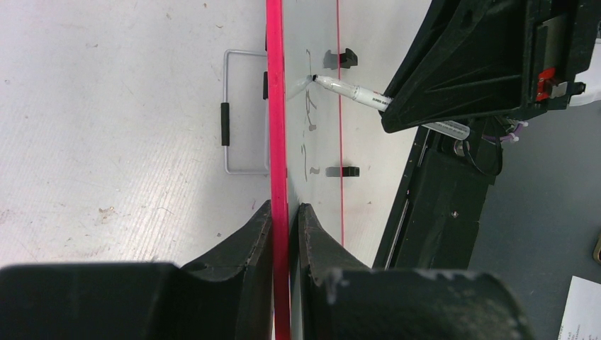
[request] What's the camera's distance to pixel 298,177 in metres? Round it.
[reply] about 0.14 metres
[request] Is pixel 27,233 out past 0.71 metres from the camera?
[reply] no
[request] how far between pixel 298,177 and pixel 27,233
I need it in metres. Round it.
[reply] about 0.35 metres
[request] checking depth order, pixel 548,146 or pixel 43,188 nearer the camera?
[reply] pixel 43,188
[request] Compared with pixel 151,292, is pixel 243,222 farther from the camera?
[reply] yes
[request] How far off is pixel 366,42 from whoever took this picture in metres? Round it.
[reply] about 0.43 metres
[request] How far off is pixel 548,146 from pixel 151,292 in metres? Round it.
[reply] about 0.70 metres
